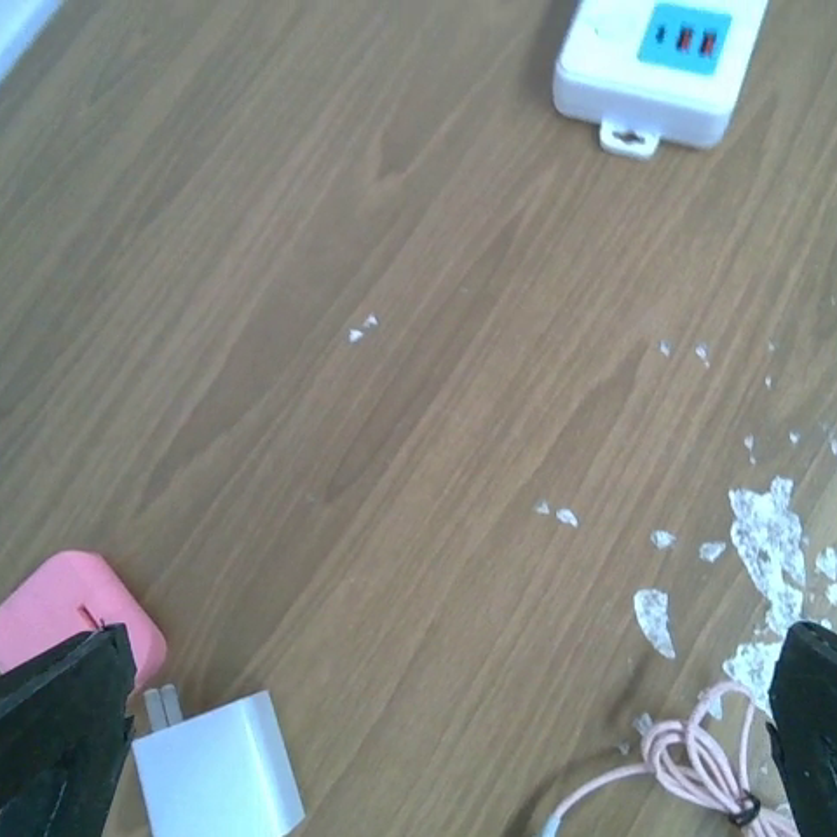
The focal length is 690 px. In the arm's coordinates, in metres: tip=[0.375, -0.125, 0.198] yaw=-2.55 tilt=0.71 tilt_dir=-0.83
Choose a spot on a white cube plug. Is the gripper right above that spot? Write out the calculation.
White cube plug: at (220, 768)
Spot straight below the gripper: (508, 628)
Gap right in the image ≈ -0.106 m
Gap up in the image ≈ -0.048 m
Image right, in the arm's axes = (cos(yaw), sin(yaw)) = (cos(-2.55), sin(-2.55)) = (-0.830, -0.558)
Image up, in the arm's axes = (-sin(yaw), cos(yaw)) = (0.558, -0.830)
Move = gap right · image right + gap up · image up = -0.106 · (-0.830, -0.558) + (-0.048) · (0.558, -0.830) = (0.061, 0.099) m
Target = tip + move = (0.375, -0.125) + (0.061, 0.099) = (0.436, -0.026) m
Distance to move = √(0.061² + 0.099²) = 0.116 m
Lined up (within 0.02 m)? 0.116 ≥ 0.02, so no
